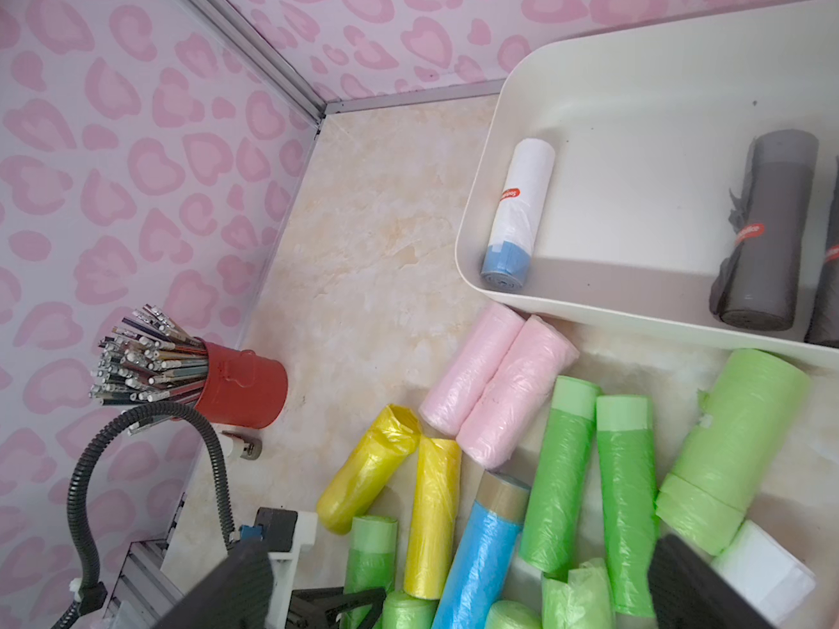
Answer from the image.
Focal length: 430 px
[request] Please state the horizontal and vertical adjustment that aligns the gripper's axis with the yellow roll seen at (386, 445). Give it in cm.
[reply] left: 6.8, down: 21.4
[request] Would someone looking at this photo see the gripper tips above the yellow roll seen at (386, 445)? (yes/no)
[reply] no
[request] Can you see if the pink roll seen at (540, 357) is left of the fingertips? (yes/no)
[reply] no
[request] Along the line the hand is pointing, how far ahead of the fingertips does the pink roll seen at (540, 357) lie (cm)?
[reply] 26.7
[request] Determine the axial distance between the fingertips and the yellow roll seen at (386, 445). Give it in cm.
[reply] 27.2
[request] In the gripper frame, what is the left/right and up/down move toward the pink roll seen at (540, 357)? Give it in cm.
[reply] right: 7.7, down: 11.3
